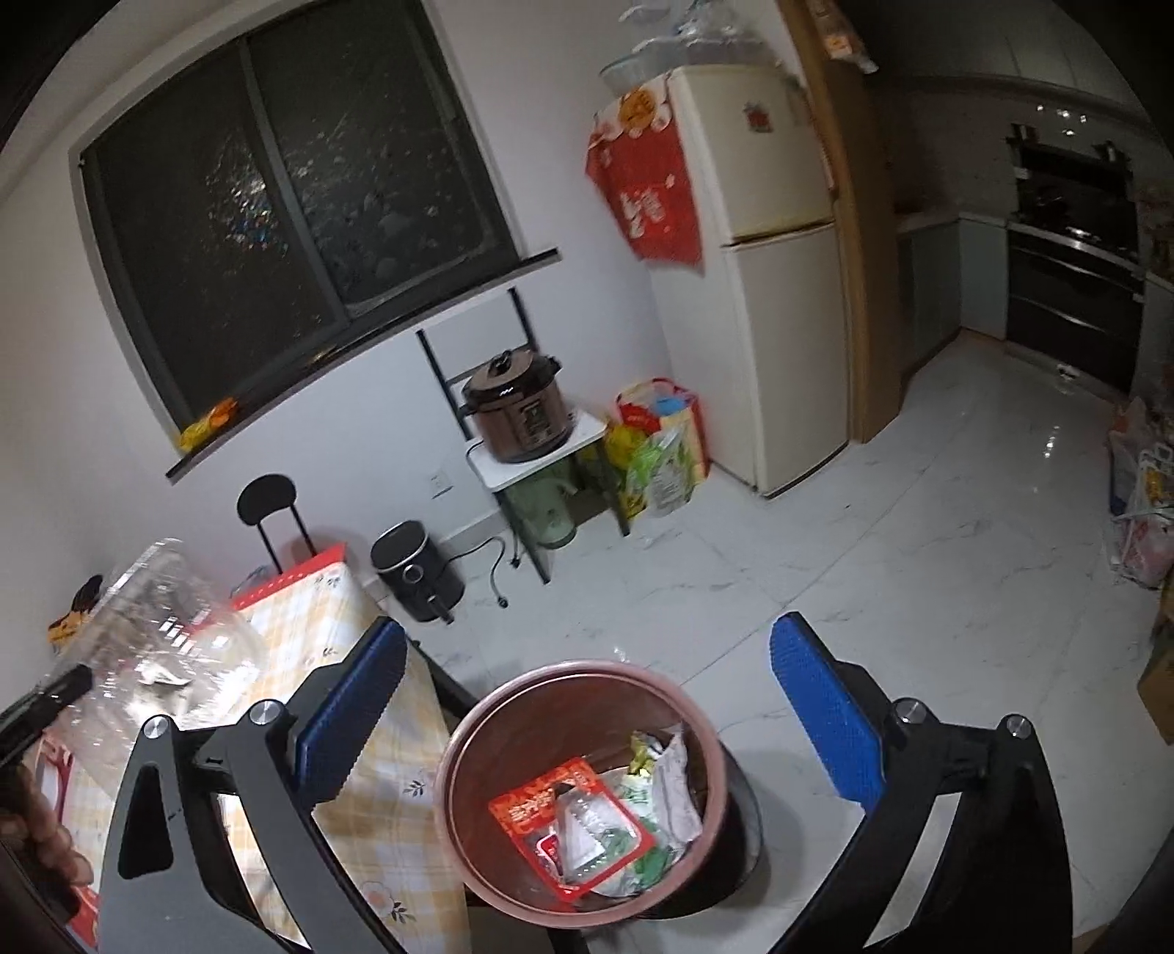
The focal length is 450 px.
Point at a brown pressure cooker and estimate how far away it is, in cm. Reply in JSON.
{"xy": [511, 395], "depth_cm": 116.3}
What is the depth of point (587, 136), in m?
1.22
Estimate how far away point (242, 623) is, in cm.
58.3
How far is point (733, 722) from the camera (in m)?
0.93
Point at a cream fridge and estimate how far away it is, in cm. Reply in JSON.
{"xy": [756, 336], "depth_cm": 112.8}
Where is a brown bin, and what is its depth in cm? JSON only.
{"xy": [556, 713], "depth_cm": 42.7}
